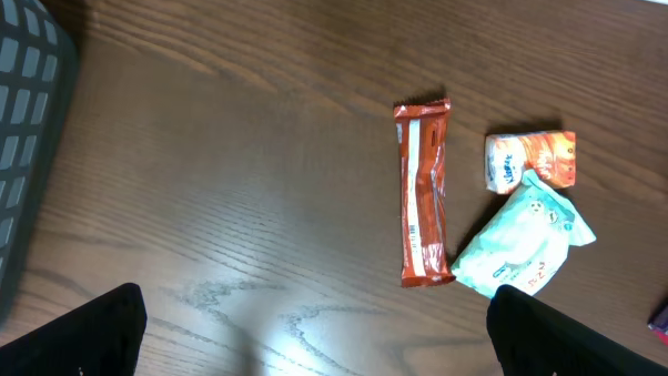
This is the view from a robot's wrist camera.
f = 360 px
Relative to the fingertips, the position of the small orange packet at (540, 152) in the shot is higher.
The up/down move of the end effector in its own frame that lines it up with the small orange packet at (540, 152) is 0.051 metres down.
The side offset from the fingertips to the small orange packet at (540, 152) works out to 0.206 metres to the right.
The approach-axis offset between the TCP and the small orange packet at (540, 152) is 0.233 metres.
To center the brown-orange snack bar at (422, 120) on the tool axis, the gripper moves 0.100 metres to the right and 0.028 metres down.
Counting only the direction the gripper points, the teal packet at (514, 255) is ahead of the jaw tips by 0.192 metres.
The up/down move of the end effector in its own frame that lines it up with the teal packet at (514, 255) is 0.136 metres down.
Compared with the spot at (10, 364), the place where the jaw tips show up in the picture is higher.
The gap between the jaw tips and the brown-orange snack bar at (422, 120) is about 0.275 metres.
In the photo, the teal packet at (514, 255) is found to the right of the gripper.
